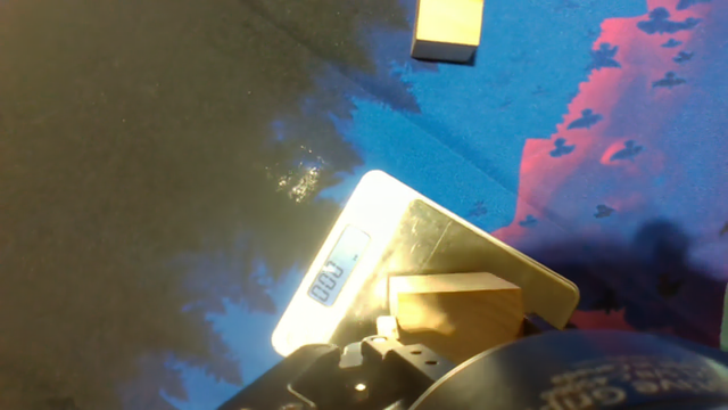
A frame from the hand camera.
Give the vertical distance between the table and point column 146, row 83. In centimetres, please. 0.0 cm.
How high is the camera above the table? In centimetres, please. 27.3 cm.
